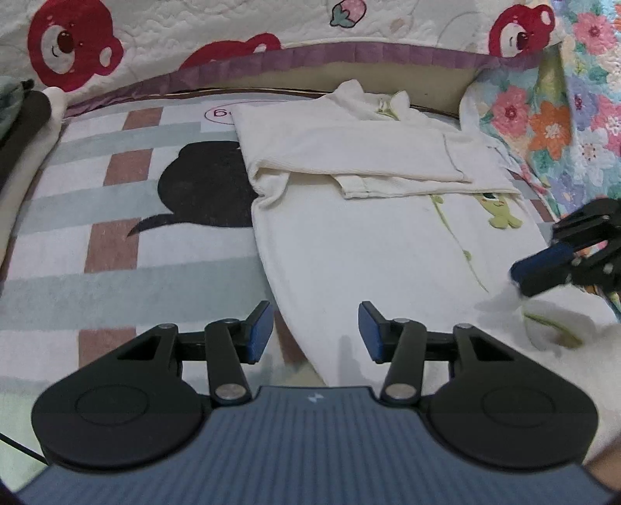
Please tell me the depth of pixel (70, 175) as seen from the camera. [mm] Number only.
304
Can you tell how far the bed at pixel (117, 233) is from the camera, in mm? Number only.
277
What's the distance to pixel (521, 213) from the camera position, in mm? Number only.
486
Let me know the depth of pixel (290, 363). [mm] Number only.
244
